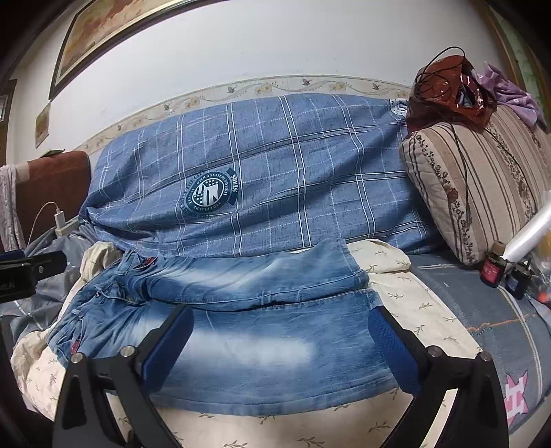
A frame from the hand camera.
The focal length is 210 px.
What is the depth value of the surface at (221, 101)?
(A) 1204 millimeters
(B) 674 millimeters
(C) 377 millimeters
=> (B) 674 millimeters
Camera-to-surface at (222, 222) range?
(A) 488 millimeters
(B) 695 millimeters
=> (A) 488 millimeters
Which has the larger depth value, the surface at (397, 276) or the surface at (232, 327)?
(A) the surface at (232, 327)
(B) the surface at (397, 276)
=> (B) the surface at (397, 276)
